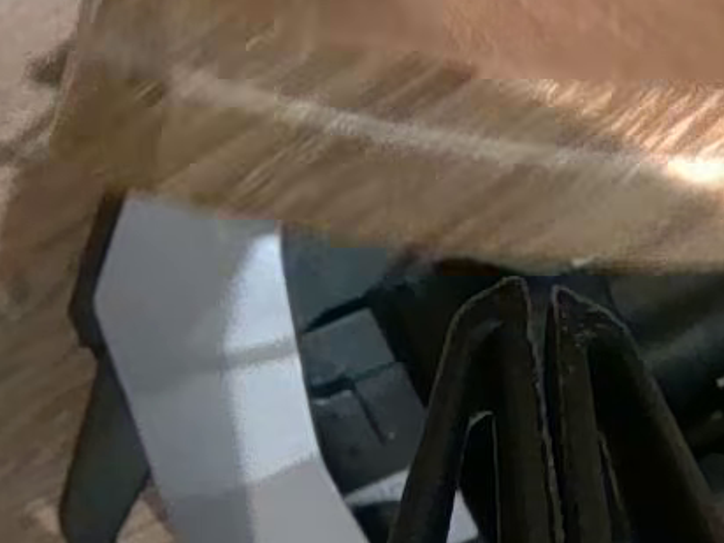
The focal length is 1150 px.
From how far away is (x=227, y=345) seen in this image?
506 mm

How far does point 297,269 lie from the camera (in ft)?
1.685

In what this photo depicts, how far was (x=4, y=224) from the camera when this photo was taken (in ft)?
2.380

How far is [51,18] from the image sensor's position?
0.676m

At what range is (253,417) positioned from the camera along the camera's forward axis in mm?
520

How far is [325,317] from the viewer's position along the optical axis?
1.770 ft

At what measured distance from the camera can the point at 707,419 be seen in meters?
0.604

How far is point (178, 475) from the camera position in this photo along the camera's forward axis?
52.9 cm

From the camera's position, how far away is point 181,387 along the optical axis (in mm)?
512
